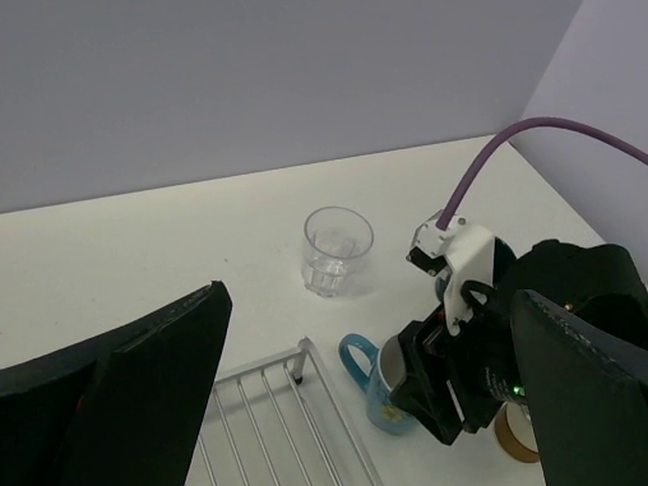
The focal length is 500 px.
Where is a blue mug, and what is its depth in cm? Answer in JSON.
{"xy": [385, 375], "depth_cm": 46.7}
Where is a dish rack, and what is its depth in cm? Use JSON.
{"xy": [283, 471], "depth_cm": 48.3}
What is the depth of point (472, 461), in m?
0.540
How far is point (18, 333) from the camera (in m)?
0.501
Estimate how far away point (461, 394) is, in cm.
35.4
